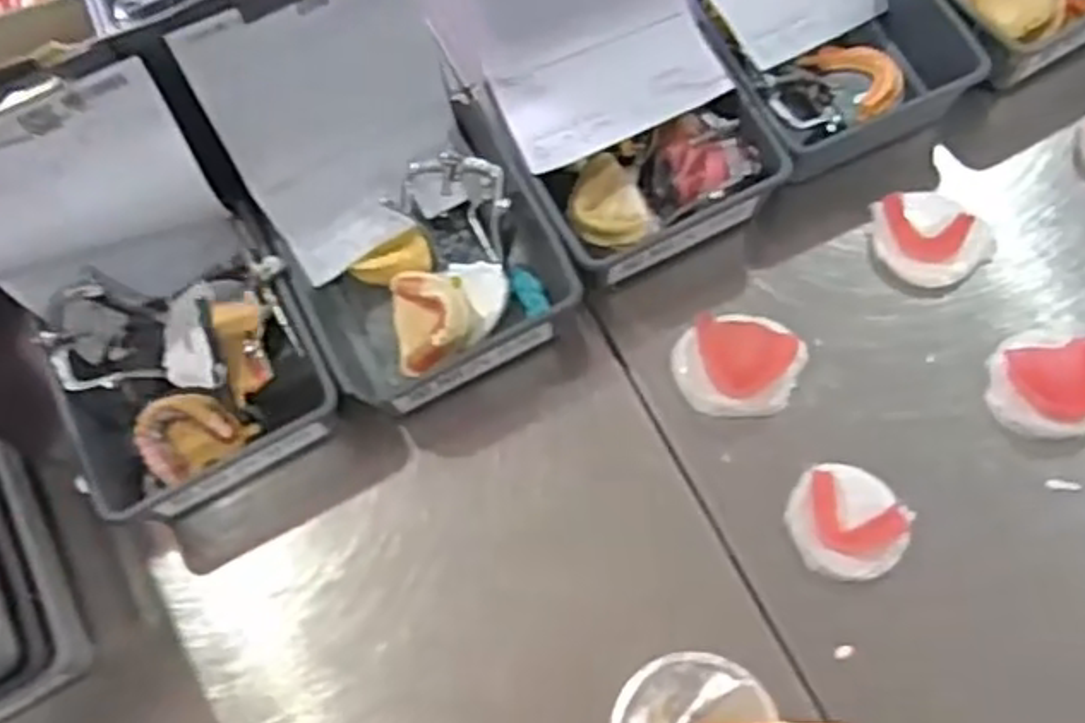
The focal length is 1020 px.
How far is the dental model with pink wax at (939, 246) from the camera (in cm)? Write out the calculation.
Endpoints: (869, 240), (994, 240)
Physical span ≈ 8.5 cm
Apparent span = 994 - 869 = 125 px
Distance = focal length × physical span / apparent span = 1020 × 8.5 / 125 = 69.4 cm
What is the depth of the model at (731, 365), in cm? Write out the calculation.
Endpoints: (669, 359), (808, 359)
Physical span ≈ 9.2 cm
Apparent span = 808 - 669 = 139 px
Distance = focal length × physical span / apparent span = 1020 × 9.2 / 139 = 67.5 cm
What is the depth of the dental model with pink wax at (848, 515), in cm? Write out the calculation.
Endpoints: (783, 520), (915, 520)
Physical span ≈ 8.3 cm
Apparent span = 915 - 783 = 132 px
Distance = focal length × physical span / apparent span = 1020 × 8.3 / 132 = 64.1 cm
